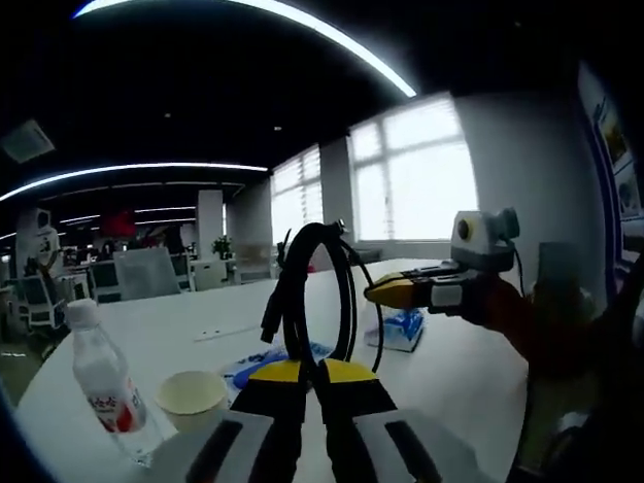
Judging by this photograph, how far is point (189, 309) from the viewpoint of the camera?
637mm

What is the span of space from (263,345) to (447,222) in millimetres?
2299

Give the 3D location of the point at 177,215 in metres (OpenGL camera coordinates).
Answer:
(-4.122, 0.815, -5.260)

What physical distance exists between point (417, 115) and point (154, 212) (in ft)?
21.16

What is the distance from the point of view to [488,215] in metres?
0.18

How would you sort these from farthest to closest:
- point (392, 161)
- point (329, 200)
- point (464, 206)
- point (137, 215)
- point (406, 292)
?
point (137, 215) > point (329, 200) > point (392, 161) > point (464, 206) > point (406, 292)

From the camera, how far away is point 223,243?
3530 millimetres

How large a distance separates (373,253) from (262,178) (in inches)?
155.88

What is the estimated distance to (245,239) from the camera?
18.223 feet

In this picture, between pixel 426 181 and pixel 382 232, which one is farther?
pixel 382 232

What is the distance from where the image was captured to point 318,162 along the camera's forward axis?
3.71 m

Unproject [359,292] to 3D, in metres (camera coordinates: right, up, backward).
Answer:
(0.142, -0.195, -0.808)

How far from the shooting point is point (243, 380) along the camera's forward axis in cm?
25.7

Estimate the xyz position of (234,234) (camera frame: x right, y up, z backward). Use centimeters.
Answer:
(-236.9, 21.9, -559.4)

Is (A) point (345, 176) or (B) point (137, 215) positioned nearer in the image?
(A) point (345, 176)

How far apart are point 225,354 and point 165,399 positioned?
0.851ft

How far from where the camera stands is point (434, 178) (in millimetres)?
2193

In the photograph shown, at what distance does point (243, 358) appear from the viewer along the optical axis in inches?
13.60

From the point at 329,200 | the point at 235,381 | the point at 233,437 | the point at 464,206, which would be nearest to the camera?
the point at 233,437

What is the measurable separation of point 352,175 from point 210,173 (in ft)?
12.51

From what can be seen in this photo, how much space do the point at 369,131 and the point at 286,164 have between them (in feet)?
7.40

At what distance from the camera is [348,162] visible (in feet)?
10.24

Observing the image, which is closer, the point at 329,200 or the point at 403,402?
the point at 403,402
